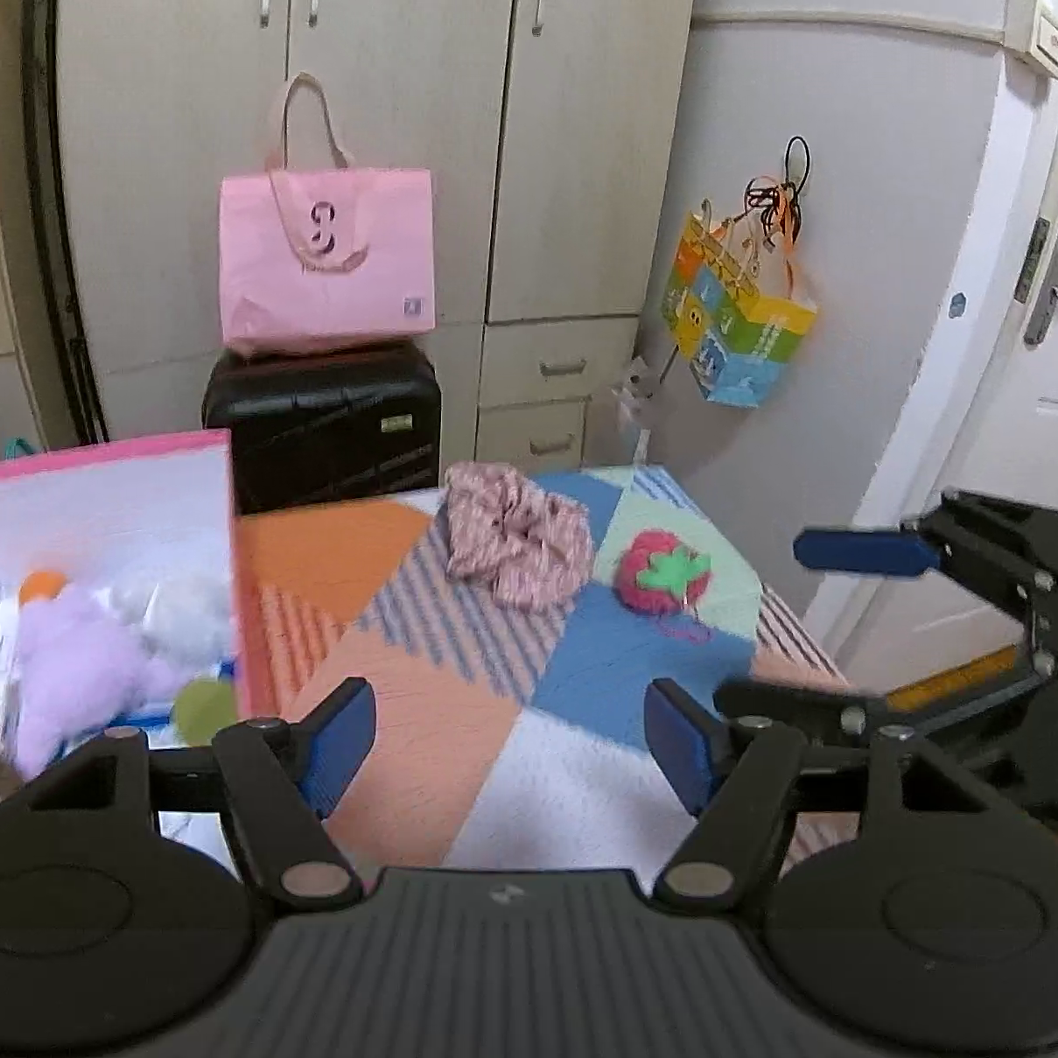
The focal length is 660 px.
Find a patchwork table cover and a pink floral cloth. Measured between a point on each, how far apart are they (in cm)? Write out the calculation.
Patchwork table cover: at (507, 758), depth ≈ 33.6 cm
Pink floral cloth: at (521, 537), depth ≈ 44.0 cm
Difference in the image plane ≈ 11.9 cm
Depth difference = 44.0 − 33.6 = 10.4 cm
Distance = √(difference in the image plane² + depth difference²) = √(11.9² + 10.4²) = 15.8 cm
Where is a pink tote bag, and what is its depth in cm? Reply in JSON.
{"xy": [322, 256], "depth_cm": 85.6}
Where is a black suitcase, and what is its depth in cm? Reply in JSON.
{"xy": [352, 423], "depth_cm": 92.2}
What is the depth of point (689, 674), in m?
0.394
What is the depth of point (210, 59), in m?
0.684
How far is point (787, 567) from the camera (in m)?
1.002
